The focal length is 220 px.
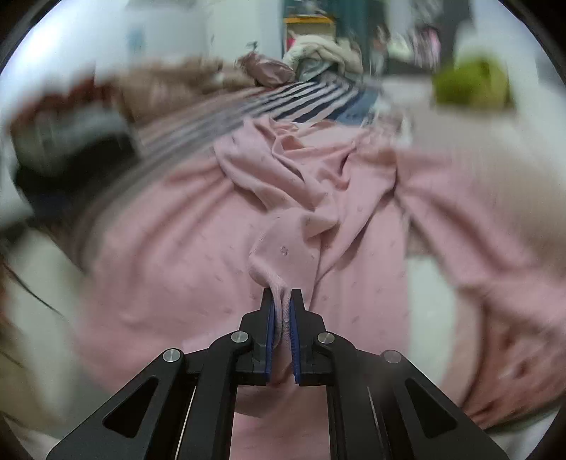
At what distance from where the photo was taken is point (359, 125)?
1.488ft

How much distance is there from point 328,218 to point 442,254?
11.5 centimetres

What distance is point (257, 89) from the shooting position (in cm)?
89.9

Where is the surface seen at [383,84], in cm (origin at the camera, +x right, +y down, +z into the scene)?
(55.5, -82.0, 83.7)

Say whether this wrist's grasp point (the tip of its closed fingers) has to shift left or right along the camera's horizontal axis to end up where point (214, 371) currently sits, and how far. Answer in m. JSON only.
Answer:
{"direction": "left", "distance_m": 0.022}

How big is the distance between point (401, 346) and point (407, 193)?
0.159 meters

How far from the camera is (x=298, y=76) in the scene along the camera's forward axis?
1466mm

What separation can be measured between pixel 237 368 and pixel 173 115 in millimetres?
865

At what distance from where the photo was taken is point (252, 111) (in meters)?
0.569

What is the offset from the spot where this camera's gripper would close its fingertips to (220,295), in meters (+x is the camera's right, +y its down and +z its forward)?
(-0.047, 0.007, 0.032)

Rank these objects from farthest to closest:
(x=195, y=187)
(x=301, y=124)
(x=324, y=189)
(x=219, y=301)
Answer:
(x=301, y=124), (x=195, y=187), (x=324, y=189), (x=219, y=301)

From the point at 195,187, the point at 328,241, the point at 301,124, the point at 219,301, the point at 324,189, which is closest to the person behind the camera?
the point at 219,301

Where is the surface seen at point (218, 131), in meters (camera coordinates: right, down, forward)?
(-0.142, -0.250, 0.448)

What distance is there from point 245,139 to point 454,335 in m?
0.340

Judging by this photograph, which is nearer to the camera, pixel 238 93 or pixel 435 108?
pixel 435 108

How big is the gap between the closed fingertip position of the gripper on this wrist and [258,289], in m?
0.033

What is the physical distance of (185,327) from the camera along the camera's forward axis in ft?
0.478

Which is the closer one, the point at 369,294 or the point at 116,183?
the point at 369,294

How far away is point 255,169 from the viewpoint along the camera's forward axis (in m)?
0.250

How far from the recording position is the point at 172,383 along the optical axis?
51mm

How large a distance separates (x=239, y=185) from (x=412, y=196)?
0.198m

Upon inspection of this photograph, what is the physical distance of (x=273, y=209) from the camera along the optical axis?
219 millimetres

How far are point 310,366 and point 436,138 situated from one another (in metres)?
0.374

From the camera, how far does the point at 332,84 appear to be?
106.1 cm

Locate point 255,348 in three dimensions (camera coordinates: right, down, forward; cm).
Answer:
(-0.9, 4.1, 7.4)

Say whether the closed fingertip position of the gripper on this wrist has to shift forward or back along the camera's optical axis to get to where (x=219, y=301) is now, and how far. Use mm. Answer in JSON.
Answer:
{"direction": "forward", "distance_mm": 29}

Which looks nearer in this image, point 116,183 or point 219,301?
point 219,301
